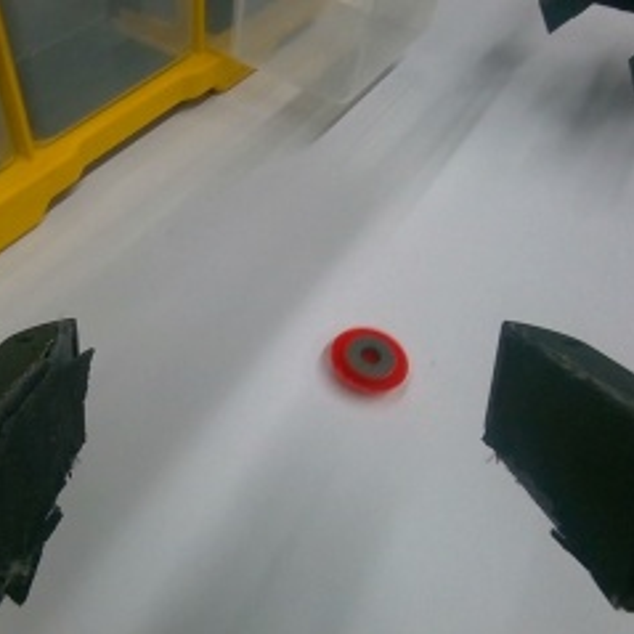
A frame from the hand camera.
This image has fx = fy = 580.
Operator: Jaw opening for the red wheel near (367,354)?
Options: 0.6 inches | 0.2 inches | 0.4 inches | 1.1 inches
Robot: 1.1 inches
Operator: What distance is the red wheel near (367,354) from the camera at?
Options: 14.3 inches | 8.5 inches
Robot: 8.5 inches
